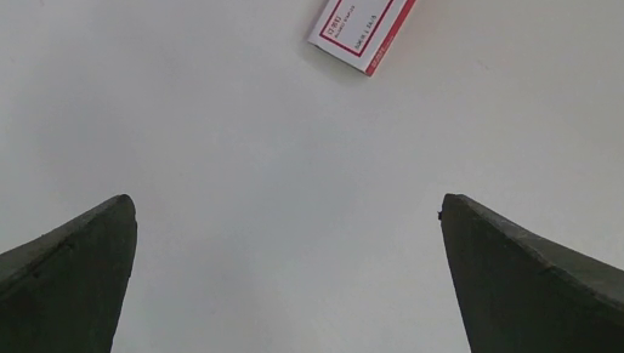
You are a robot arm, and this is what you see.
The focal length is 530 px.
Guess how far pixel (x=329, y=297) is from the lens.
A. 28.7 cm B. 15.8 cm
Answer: A
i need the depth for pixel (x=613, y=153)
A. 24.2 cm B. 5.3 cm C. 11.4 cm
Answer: A
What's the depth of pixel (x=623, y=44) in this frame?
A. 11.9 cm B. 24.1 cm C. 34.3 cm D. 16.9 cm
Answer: B
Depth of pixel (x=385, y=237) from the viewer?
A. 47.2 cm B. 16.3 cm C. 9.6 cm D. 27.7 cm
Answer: D
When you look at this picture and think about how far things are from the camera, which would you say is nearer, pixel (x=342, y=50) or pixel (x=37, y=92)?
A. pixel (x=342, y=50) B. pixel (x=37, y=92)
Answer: A
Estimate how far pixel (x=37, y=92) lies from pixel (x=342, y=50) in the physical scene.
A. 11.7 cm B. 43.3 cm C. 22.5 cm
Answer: C
